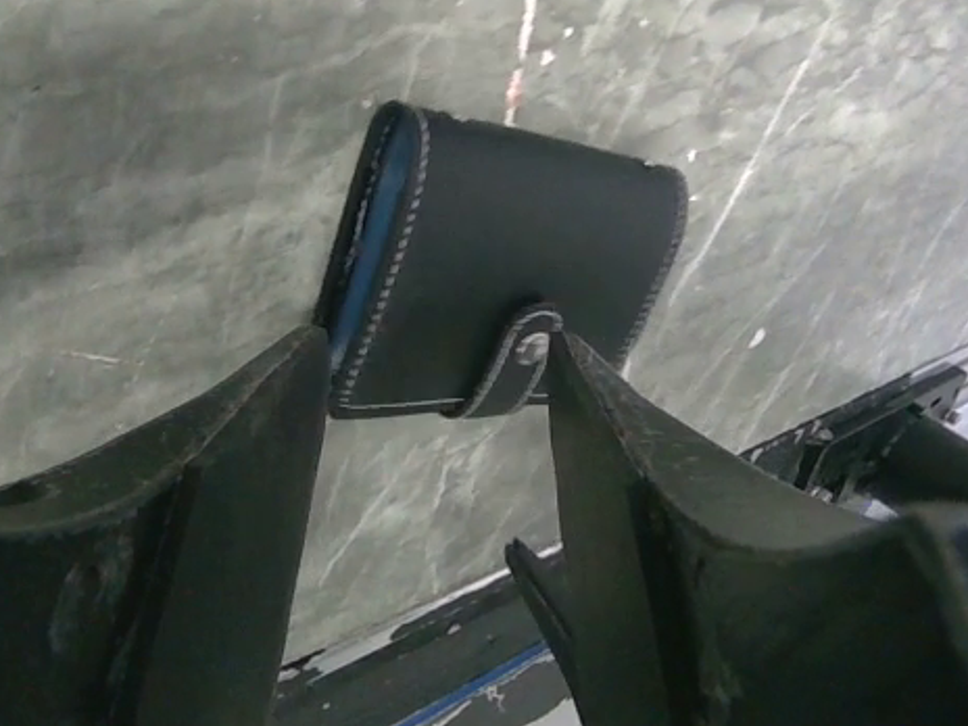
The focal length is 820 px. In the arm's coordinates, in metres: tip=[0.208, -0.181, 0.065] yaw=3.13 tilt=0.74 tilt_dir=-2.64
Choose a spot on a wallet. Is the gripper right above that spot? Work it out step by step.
Wallet: pixel (487, 238)
Spot straight below the gripper: (315, 222)
Error right in the image ≈ 0.037 m
Error up in the image ≈ -0.010 m
Image right, in the arm's axes = (cos(yaw), sin(yaw)) = (cos(3.13), sin(3.13)) = (-1.000, 0.012)
Image up, in the arm's axes = (-sin(yaw), cos(yaw)) = (-0.012, -1.000)
Move = error right * image right + error up * image up = 0.037 * (-1.000, 0.012) + (-0.010) * (-0.012, -1.000) = (-0.037, 0.010) m
Goal = tip + move = (0.208, -0.181) + (-0.037, 0.010) = (0.171, -0.171) m
Distance to move = sqrt((-0.037)^2 + 0.010^2) = 0.038 m
Lined up (within 0.02 m)? 0.038 >= 0.02, so no
